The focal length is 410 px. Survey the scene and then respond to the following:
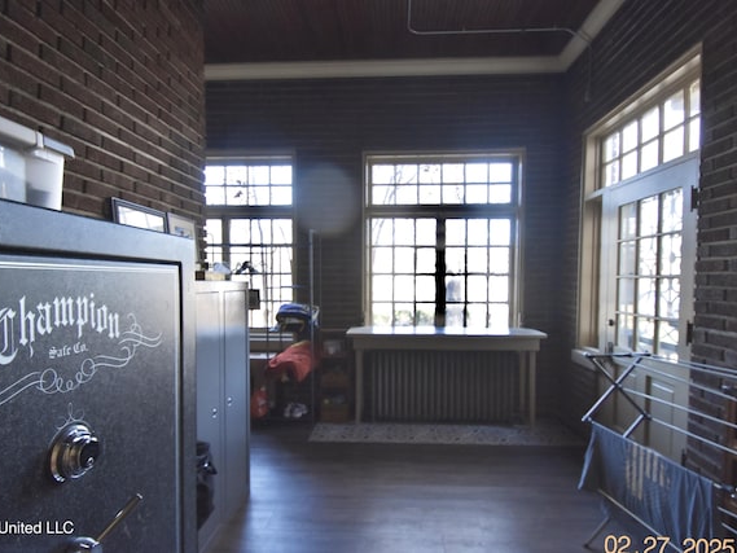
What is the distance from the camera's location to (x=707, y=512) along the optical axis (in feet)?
4.82

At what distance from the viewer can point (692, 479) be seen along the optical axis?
1526 millimetres

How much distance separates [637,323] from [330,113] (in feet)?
11.4

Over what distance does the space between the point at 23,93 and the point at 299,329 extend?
9.18ft

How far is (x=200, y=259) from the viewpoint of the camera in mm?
2783

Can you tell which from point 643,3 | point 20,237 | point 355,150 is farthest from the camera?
point 355,150

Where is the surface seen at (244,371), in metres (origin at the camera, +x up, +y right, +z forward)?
(-0.63, -0.82, 2.71)

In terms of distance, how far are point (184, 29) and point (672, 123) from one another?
3.30 m

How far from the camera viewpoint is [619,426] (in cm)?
329

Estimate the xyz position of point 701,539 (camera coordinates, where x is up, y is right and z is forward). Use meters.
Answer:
(-0.97, 1.23, 1.49)

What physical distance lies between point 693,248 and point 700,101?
33.4 inches

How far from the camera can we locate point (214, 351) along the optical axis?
227cm

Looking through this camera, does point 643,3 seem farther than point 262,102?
No

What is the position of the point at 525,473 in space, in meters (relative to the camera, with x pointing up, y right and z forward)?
(-1.46, 1.16, 3.00)

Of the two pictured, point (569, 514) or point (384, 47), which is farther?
point (384, 47)

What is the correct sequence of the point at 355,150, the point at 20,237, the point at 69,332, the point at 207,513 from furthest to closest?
the point at 355,150
the point at 207,513
the point at 69,332
the point at 20,237

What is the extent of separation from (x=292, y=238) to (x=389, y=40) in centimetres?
217

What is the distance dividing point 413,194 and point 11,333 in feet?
13.5

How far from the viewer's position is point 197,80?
2.80 meters

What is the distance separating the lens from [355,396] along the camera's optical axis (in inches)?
168

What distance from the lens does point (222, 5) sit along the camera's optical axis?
11.0ft

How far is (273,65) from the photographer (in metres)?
4.24

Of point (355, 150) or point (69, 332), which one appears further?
point (355, 150)
